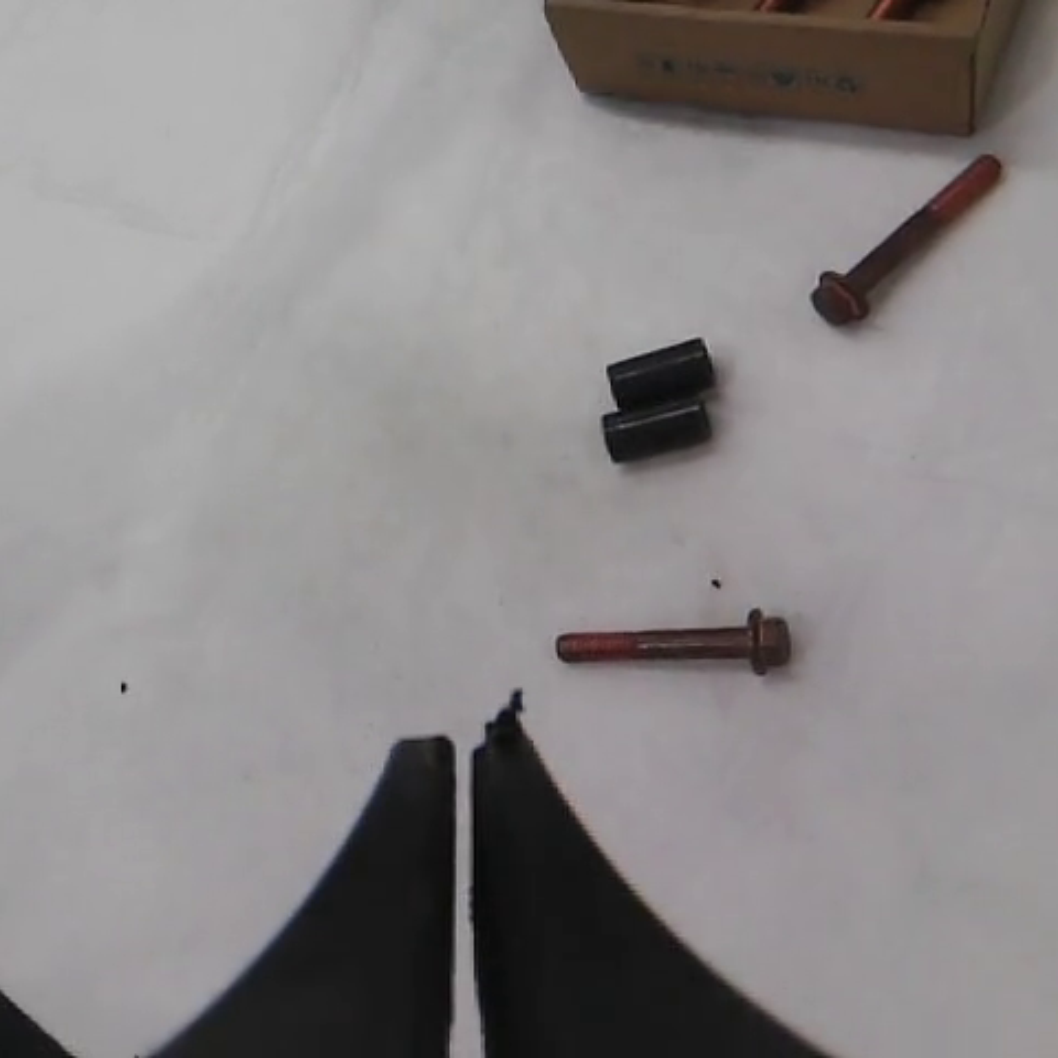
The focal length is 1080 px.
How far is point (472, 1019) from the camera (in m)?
0.342
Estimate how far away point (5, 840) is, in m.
0.432
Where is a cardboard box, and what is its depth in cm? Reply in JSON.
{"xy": [827, 65], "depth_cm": 36.0}
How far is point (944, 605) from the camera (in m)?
0.332
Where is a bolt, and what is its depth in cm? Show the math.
Pixel: (763, 640)
Edges: (558, 641), (790, 641)
Span in pixels = 790 − 558 = 232 px
Real span ≈ 7.5 cm
Distance from the camera = focal length × real span ÷ span in pixels = 1080 × 7.5 ÷ 232 = 34.9 cm
